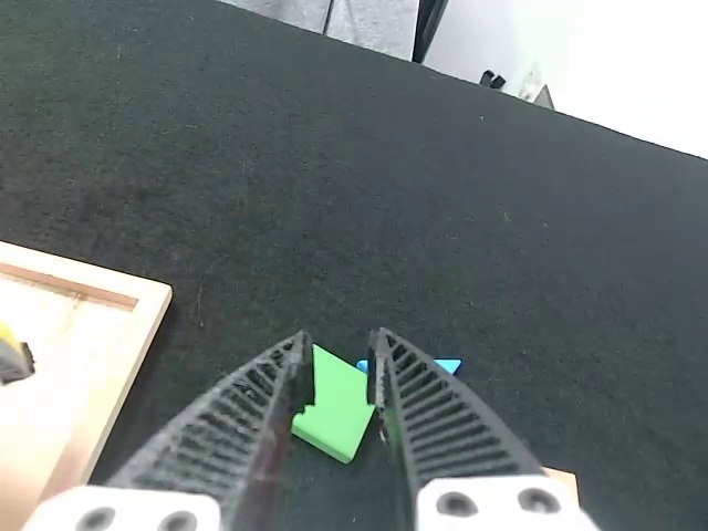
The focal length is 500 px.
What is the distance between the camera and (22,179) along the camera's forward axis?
0.244 metres

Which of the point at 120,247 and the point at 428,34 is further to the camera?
the point at 428,34

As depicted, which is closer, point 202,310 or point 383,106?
point 202,310

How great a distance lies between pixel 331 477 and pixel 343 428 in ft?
0.060

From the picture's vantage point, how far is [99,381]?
190mm

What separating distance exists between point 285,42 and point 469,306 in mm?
254

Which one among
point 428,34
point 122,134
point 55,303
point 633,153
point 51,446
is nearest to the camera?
point 51,446

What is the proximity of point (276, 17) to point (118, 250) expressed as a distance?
43.1cm

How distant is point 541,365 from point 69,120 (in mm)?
283

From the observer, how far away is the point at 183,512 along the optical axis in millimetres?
69

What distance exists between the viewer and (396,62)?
0.406 m

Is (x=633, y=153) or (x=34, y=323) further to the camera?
(x=633, y=153)

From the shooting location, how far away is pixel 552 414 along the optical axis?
23.4 centimetres

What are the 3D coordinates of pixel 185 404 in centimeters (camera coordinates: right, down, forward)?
(-6.1, 5.5, 19.0)

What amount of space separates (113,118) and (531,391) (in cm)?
26.7

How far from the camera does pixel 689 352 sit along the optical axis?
27.7 centimetres

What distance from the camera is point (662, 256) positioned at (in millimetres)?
326

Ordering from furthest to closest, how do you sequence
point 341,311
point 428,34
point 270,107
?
point 428,34 → point 270,107 → point 341,311

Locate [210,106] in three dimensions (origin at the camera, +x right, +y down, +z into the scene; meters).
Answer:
(-0.086, -0.096, 0.316)

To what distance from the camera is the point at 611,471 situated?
0.221m

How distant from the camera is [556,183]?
352 millimetres

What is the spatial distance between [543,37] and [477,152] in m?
0.677

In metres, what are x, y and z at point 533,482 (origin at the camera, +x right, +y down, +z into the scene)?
(0.029, 0.035, 0.079)
